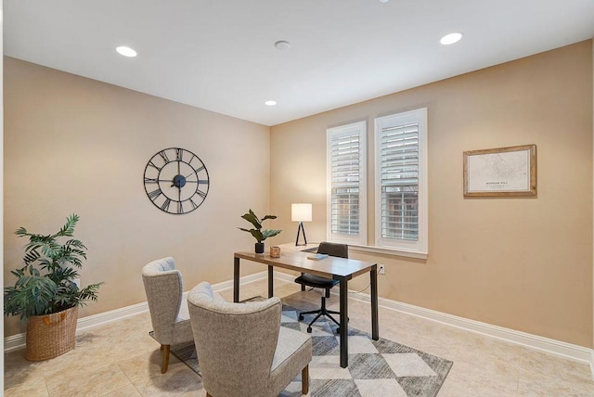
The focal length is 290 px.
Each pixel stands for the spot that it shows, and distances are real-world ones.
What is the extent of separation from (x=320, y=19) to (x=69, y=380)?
3.45m

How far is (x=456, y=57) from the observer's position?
2.81 m

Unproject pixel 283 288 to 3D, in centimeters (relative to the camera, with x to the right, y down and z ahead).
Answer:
(-21, 141, 455)

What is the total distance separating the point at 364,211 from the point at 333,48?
6.80ft

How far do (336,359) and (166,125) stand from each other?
11.2 ft

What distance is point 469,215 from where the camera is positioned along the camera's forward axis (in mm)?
3125

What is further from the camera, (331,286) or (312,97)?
(312,97)

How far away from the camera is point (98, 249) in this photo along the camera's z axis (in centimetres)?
329

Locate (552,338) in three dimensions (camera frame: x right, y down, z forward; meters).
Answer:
(2.33, 1.27, 2.67)

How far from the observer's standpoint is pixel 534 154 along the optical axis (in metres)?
2.75

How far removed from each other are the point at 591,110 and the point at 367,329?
2851 mm

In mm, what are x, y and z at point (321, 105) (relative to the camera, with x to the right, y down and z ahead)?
(349, -1322, 4156)

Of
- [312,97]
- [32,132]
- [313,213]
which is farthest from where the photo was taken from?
[313,213]

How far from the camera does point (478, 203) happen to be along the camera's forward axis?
10.1ft

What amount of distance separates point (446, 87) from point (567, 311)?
2.45 m

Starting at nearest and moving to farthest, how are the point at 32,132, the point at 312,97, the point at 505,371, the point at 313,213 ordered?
1. the point at 505,371
2. the point at 32,132
3. the point at 312,97
4. the point at 313,213

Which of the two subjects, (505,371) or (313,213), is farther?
(313,213)

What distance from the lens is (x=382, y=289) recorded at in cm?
376

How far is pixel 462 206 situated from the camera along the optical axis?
3168 millimetres

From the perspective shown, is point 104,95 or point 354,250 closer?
point 104,95

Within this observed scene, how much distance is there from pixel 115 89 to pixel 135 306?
259 cm

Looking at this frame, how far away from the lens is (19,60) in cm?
281

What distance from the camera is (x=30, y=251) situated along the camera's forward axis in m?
2.84
